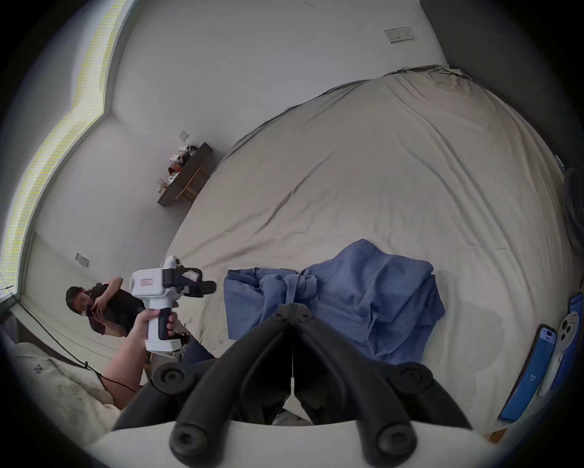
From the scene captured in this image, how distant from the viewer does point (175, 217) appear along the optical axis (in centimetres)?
212.6

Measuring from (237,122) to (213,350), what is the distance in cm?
167.7

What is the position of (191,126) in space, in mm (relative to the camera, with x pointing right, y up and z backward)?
(-1075, 1146, -1409)

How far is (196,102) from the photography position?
113.9 centimetres

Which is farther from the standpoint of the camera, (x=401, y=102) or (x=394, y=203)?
(x=401, y=102)

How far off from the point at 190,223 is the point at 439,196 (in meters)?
1.236

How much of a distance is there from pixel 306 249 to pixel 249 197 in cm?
39.8

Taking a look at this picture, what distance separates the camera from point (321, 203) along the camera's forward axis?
417 mm

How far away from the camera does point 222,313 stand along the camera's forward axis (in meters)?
0.411

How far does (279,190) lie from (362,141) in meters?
0.309

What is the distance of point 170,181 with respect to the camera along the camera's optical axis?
1.426m

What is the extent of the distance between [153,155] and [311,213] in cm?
269.3

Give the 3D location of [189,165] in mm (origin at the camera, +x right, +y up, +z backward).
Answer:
(-1044, 704, -1484)

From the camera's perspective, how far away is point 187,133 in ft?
4.908

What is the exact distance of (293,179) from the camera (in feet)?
1.795

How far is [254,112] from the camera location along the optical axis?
1213 mm

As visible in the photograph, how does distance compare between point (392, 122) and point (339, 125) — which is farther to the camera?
point (339, 125)

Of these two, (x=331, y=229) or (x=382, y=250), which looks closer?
(x=382, y=250)

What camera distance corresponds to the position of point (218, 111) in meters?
1.228

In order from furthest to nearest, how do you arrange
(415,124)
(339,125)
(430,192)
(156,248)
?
(156,248), (339,125), (415,124), (430,192)

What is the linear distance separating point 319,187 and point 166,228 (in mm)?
2419

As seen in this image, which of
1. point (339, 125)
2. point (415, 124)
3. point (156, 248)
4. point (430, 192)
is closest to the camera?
point (430, 192)

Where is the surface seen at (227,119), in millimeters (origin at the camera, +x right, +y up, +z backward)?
(-606, 1067, -1314)
